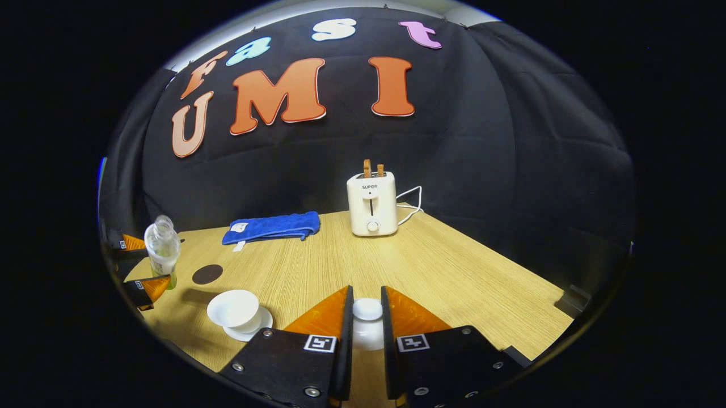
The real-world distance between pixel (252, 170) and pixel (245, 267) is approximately 41.4 cm.
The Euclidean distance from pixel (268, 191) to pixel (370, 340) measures 65.6 cm.
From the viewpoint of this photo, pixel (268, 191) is 61.1 cm away.
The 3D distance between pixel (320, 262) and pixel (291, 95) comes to 61.9 cm.
